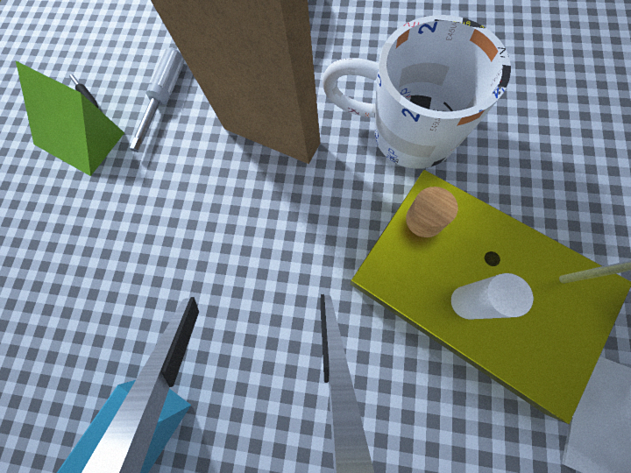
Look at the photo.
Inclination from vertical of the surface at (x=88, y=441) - 90 degrees
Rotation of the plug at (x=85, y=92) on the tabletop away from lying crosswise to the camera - 50 degrees
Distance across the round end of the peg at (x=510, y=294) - 20mm
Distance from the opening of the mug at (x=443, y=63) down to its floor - 60mm
